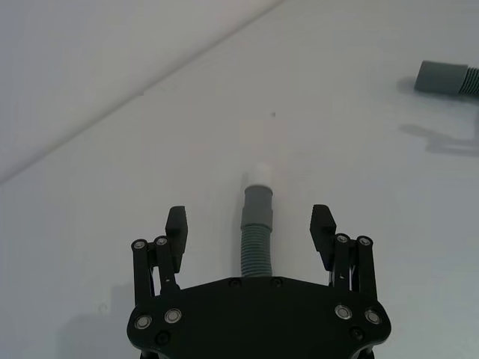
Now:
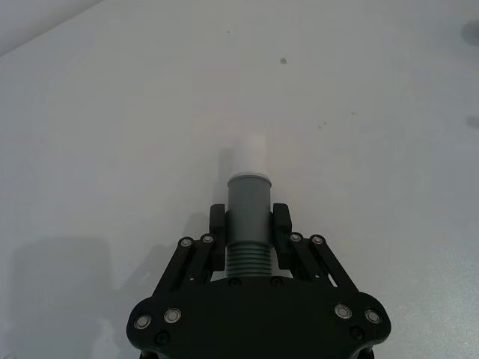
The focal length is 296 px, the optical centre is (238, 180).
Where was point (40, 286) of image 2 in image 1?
[118, 266]
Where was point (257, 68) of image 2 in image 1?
[256, 121]
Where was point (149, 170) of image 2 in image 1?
[185, 192]
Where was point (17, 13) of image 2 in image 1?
[101, 99]
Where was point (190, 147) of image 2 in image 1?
[211, 176]
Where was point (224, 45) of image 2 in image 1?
[235, 107]
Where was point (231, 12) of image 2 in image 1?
[239, 83]
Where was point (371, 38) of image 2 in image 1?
[337, 93]
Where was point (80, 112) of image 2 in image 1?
[139, 158]
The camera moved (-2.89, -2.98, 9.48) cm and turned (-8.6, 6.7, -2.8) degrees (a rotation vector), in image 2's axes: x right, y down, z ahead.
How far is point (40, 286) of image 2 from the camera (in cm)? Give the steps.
Match in image 1: (118, 266)
Lens distortion: small
With the camera's turn undone = (118, 266) rotated by (8.6, -6.7, 2.8) degrees = (77, 216)
Parallax in y = 216 - 286 = -70 px
Pixels from centre = 216 - 180 = 36 px
Depth = (focal length × move down - pixels from centre × move ahead) / parallax = (296 × (-2.98) - 36 × 9.48) / (-70) = (-882.08 - 341.28) / (-70) = -1223.36 / (-70) = 17.5 cm
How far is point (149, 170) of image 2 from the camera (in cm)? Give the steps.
Match in image 1: (185, 192)
Lens distortion: small
With the camera's turn undone = (185, 192) rotated by (8.6, -6.7, 2.8) degrees = (148, 144)
Parallax in y = 144 - 170 = -26 px
Pixels from centre = 144 - 180 = -36 px
Depth = (focal length × move down - pixels from centre × move ahead) / parallax = (296 × (-2.98) - (-36) × 9.48) / (-26) = (-882.08 - (-341.28)) / (-26) = -540.8 / (-26) = 20.8 cm
